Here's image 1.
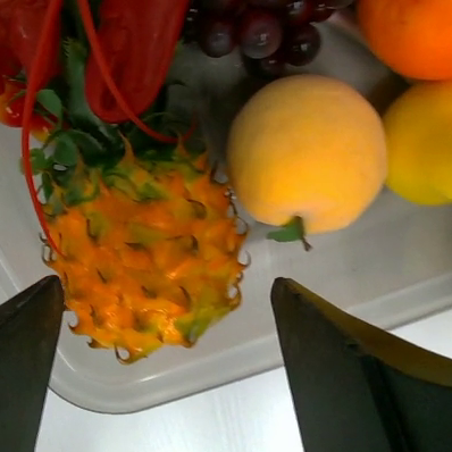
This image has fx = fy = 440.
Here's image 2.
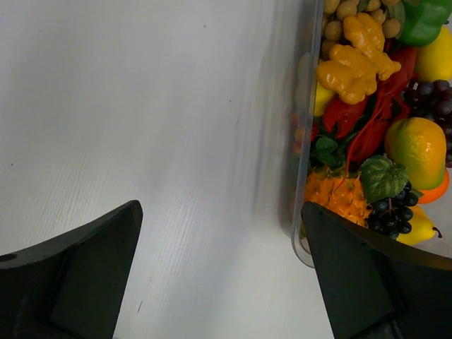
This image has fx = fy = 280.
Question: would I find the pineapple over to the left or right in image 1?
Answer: Left.

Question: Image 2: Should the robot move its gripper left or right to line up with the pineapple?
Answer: Right.

